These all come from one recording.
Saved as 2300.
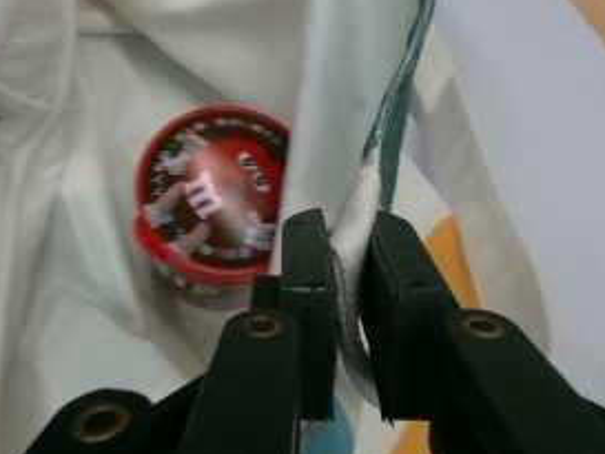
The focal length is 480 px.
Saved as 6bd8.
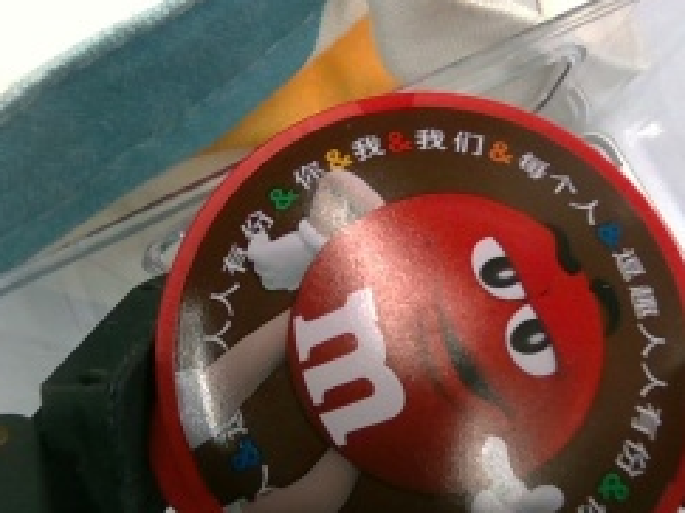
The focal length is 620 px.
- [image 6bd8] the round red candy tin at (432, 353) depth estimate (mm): 69
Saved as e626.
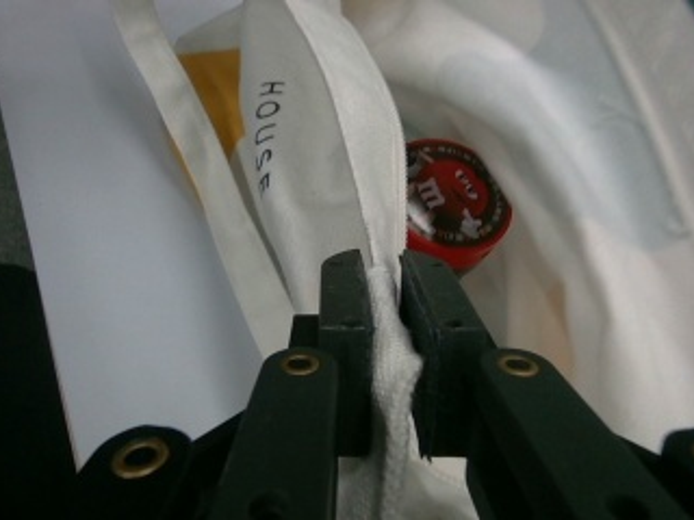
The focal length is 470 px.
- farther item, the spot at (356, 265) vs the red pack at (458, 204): red pack at (458, 204)
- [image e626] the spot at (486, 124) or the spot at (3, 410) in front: spot at (486, 124)
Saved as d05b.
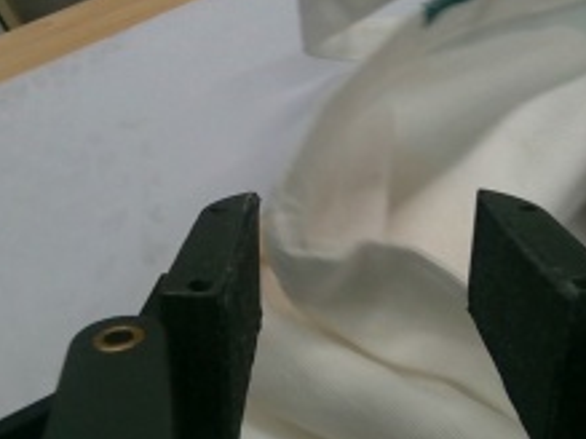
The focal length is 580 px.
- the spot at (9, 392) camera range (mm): 232
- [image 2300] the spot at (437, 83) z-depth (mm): 286
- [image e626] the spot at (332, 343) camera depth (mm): 79
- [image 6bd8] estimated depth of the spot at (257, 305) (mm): 70
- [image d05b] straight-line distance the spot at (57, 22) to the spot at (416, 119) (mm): 331
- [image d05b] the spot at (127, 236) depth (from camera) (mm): 272
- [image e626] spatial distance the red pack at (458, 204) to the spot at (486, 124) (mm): 60
